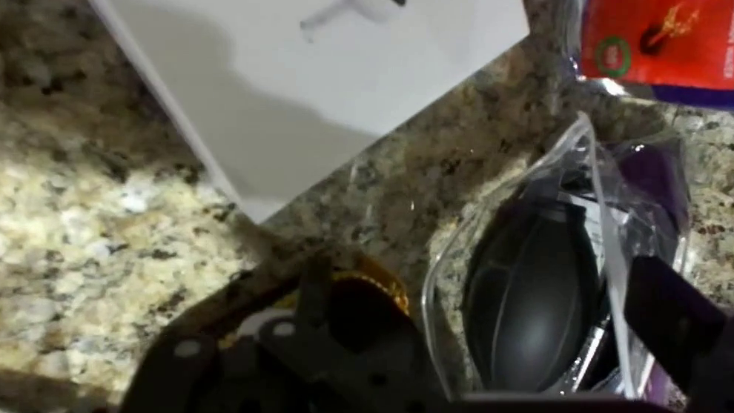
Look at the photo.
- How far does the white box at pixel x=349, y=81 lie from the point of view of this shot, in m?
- 0.139 m
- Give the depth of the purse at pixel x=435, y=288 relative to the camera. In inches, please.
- 9.4 in
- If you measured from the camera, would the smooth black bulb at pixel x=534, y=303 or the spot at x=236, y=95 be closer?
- the spot at x=236, y=95
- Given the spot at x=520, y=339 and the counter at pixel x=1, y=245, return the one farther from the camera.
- the spot at x=520, y=339
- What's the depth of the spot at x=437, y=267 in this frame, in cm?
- 23.6 cm
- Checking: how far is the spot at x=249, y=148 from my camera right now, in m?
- 0.132 m
